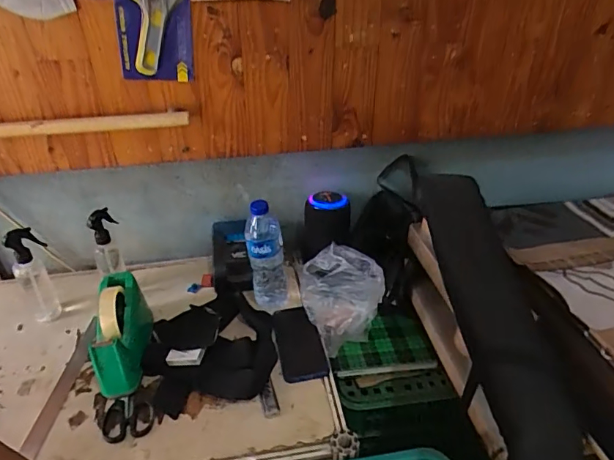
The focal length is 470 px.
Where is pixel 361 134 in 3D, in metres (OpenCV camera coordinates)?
(0.109, -0.190, 0.936)

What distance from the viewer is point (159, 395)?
756 mm

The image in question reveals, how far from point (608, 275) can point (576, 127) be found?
0.345 meters

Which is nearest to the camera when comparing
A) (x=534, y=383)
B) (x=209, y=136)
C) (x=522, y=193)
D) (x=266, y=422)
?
(x=534, y=383)

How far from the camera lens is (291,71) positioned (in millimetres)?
891

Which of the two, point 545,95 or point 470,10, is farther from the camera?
point 545,95

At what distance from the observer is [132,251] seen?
41.63 inches

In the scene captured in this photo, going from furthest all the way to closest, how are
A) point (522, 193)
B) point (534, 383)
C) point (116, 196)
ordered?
point (522, 193) → point (116, 196) → point (534, 383)

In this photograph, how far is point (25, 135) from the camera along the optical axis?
85.0cm

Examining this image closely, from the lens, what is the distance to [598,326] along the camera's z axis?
80.2 centimetres

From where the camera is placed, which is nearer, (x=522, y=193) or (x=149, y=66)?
(x=149, y=66)

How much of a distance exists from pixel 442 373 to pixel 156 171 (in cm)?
70.6

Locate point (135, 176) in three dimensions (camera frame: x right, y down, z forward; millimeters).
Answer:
(-369, -116, 1015)

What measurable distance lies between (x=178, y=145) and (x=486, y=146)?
655mm

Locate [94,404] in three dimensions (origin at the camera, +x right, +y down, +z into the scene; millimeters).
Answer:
(-343, 282, 758)

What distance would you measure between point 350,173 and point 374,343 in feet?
1.212

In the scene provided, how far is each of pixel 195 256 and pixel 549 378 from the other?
779 mm

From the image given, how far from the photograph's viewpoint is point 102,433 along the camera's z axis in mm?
712

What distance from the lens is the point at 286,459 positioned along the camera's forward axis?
67.4 cm

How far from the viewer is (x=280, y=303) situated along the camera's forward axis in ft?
2.975

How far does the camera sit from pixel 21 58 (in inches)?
31.48

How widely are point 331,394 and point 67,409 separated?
1.388 feet

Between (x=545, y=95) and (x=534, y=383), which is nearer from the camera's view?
(x=534, y=383)
